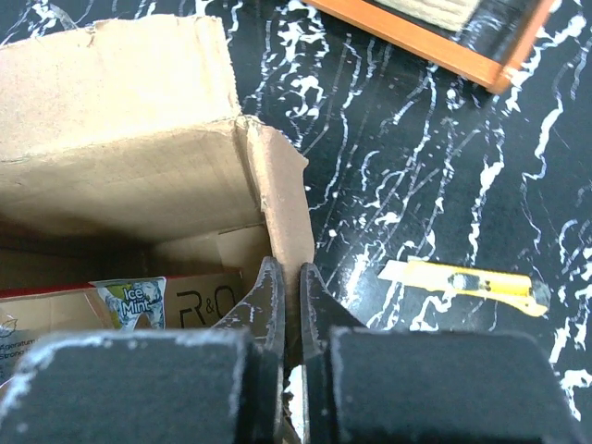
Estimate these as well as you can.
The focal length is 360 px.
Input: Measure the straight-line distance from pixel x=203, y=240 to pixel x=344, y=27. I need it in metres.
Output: 0.247
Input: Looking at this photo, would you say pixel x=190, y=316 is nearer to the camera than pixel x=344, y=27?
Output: yes
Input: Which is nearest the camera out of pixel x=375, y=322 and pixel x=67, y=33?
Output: pixel x=67, y=33
